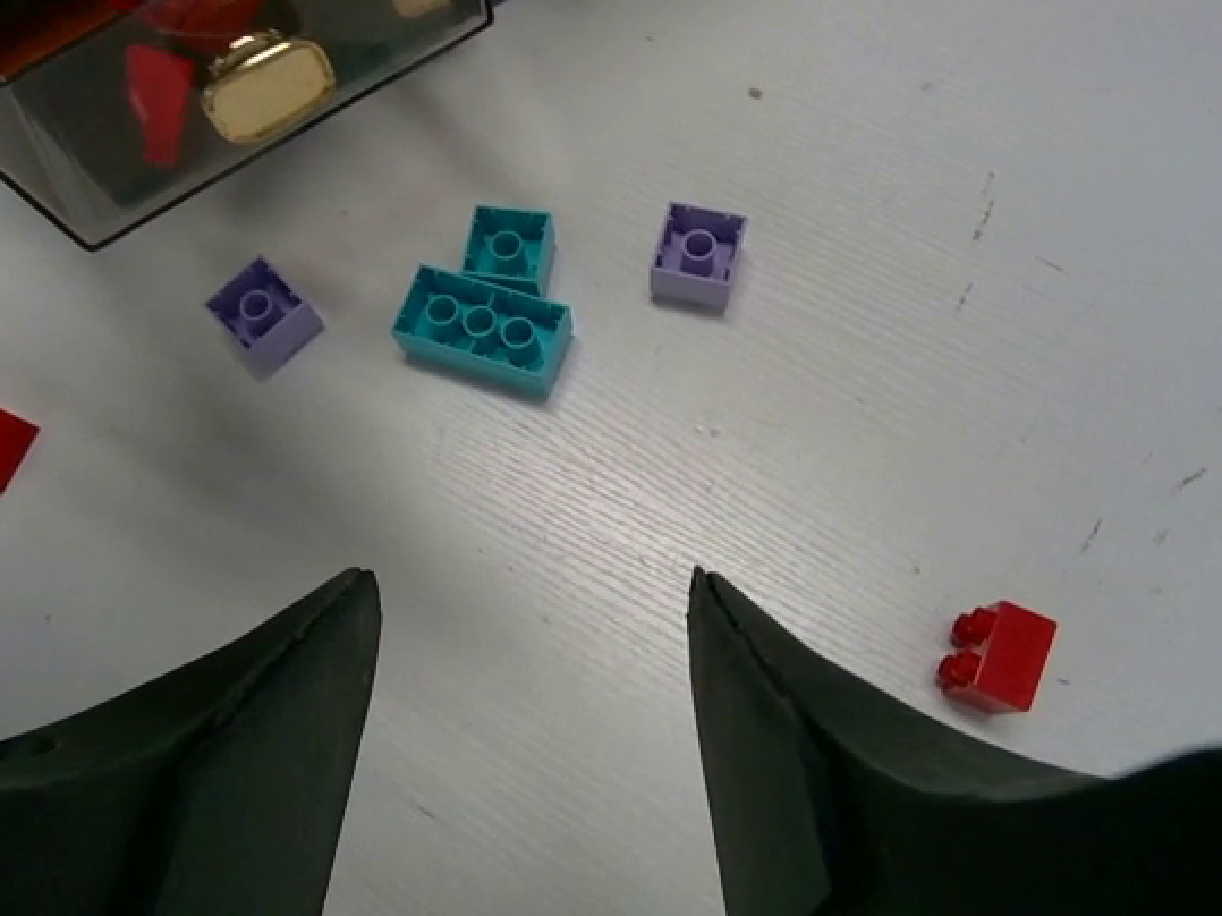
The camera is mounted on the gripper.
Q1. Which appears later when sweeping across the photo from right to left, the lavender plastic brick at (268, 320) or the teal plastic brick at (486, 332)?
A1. the lavender plastic brick

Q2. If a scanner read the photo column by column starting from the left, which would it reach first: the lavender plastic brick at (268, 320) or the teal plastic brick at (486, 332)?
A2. the lavender plastic brick

